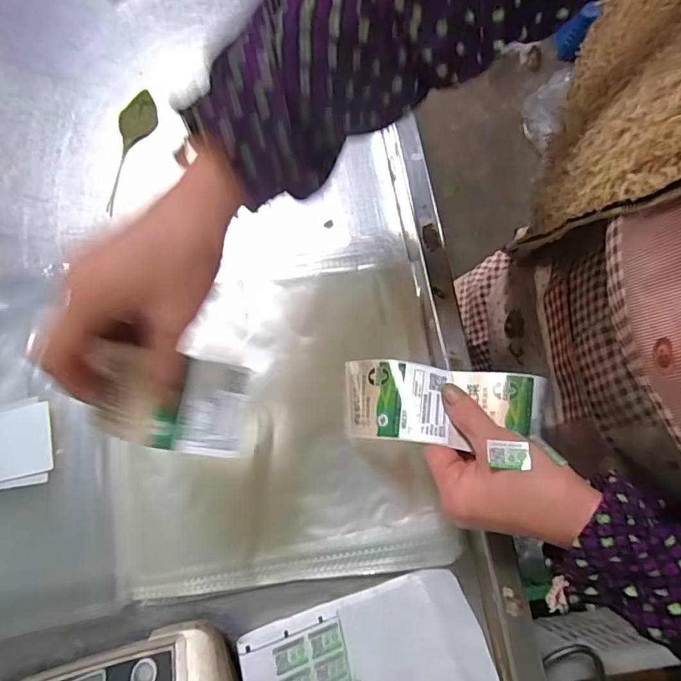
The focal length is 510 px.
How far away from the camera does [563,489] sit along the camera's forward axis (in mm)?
303

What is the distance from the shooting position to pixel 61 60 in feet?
1.713

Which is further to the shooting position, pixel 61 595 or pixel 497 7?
pixel 61 595

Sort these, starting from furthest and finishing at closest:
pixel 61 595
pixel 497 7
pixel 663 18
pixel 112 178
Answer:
pixel 112 178, pixel 61 595, pixel 497 7, pixel 663 18

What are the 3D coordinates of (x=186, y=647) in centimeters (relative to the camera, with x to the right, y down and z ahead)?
(-10.8, 21.5, 35.6)

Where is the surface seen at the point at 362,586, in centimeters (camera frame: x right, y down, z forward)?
(1.7, 19.4, 40.0)

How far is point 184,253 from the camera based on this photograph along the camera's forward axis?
10.07 inches

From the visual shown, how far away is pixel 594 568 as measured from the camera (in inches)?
11.31

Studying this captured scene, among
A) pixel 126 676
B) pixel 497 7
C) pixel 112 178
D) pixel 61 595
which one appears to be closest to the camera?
pixel 497 7

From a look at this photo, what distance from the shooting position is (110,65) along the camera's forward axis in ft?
1.700

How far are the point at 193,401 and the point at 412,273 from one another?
0.769 ft

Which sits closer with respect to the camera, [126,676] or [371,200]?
[126,676]

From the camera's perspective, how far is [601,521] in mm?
283

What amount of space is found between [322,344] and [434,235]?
13.6 cm

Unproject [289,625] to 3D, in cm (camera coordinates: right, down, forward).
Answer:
(-3.9, 21.4, 38.1)

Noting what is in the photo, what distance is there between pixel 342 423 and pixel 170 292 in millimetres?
218

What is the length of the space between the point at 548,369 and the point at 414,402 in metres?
0.163

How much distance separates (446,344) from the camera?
1.358 ft

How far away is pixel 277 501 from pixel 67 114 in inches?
16.64

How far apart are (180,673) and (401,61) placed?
16.03 inches

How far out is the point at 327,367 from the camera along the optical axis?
0.443 m

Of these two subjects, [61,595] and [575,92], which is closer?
[575,92]

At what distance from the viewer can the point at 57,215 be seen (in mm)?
473
